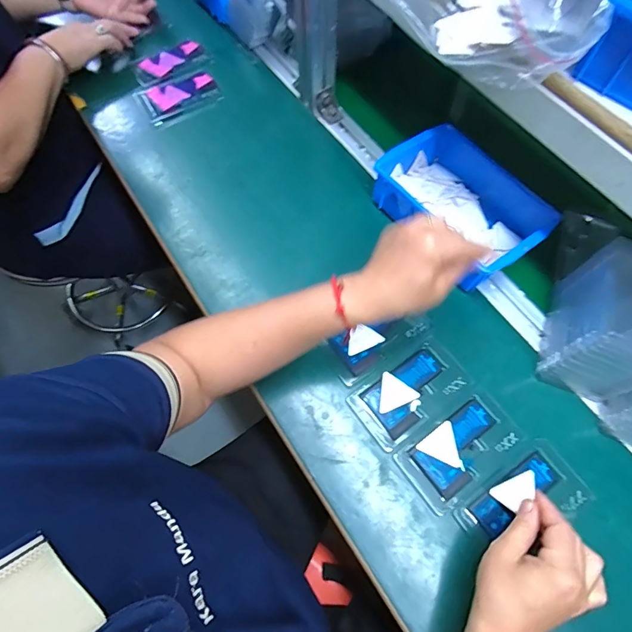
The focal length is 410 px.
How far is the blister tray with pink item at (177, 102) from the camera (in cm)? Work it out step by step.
Endpoints: (146, 111), (213, 77)
Real span ≈ 11.8 cm
Span in the image = √((213 − 146)² + (111 − 77)²) = 75 px
Distance from the camera = focal length × real span ÷ span in the image = 410 × 11.8 ÷ 75 = 64.5 cm
